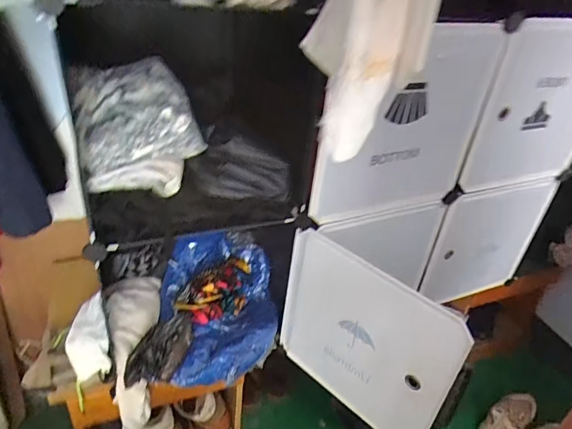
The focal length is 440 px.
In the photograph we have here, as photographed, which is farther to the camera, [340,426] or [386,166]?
[340,426]

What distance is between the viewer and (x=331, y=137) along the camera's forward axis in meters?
0.39

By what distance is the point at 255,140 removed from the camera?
1.03m

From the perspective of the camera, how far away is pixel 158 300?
3.282 ft

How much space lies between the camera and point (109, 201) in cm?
66.7

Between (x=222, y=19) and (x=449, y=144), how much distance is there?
52.6 cm

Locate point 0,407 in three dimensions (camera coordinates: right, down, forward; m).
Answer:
(-0.835, 0.565, 1.291)

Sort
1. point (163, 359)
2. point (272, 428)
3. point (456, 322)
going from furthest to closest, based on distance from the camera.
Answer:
point (272, 428)
point (163, 359)
point (456, 322)

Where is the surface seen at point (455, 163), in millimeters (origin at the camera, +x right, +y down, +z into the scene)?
(393, -117, 1021)

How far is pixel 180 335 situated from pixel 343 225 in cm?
37.5

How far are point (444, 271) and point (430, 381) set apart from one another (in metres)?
0.46

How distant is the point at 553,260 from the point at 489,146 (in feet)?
2.26

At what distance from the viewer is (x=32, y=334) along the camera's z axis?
51.66 inches

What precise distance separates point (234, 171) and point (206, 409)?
69.9cm

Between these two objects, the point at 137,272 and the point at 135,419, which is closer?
the point at 135,419

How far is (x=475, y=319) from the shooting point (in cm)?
170.1

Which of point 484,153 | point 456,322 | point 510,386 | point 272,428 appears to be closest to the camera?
point 456,322

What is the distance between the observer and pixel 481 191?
100.8 cm

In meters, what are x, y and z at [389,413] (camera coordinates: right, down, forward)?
(0.194, 0.372, 0.823)

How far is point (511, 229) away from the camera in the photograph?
3.814 feet

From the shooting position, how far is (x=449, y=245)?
1088 millimetres

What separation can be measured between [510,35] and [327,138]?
557 millimetres

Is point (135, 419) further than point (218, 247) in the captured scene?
No
